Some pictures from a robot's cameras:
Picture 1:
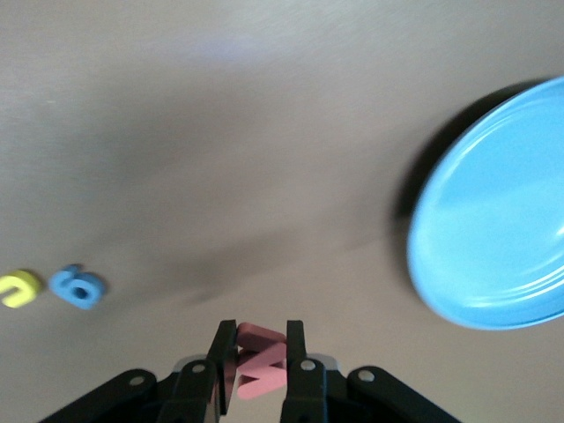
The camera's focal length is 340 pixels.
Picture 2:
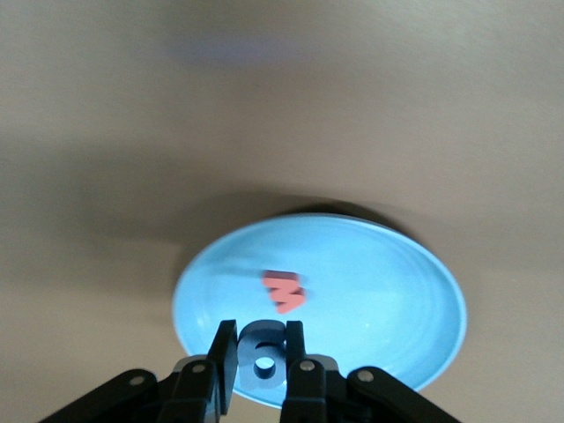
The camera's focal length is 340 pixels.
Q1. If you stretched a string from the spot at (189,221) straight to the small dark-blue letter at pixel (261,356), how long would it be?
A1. roughly 4.3 in

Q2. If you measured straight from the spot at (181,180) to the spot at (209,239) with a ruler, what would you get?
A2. It comes to 1.8 in.

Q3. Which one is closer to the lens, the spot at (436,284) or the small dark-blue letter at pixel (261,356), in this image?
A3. Going with the small dark-blue letter at pixel (261,356).

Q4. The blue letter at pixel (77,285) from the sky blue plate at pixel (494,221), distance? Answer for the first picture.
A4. I'd say 12.1 in.

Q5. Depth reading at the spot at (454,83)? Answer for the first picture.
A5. I'd estimate 8.4 in.

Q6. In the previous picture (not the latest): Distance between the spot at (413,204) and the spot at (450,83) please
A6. About 3.3 in.

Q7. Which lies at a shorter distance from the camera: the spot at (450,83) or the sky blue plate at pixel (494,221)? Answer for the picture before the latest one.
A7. The spot at (450,83) is nearer the lens.

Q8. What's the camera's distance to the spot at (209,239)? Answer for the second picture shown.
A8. I'd say 9.0 in.

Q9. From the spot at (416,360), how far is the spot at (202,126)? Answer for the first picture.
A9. Best guess: 11.2 in.

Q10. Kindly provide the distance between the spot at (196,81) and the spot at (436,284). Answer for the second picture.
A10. My estimate is 7.5 in.

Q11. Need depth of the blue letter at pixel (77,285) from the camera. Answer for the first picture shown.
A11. Approximately 9.4 in.

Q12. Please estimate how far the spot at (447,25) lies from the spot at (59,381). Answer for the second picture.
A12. roughly 17.1 in

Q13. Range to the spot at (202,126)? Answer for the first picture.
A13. Depth: 8.3 in.

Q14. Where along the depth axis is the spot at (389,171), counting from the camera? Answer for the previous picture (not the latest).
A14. About 9.3 in from the camera.

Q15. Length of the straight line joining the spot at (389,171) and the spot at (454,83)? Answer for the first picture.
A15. roughly 2.7 in

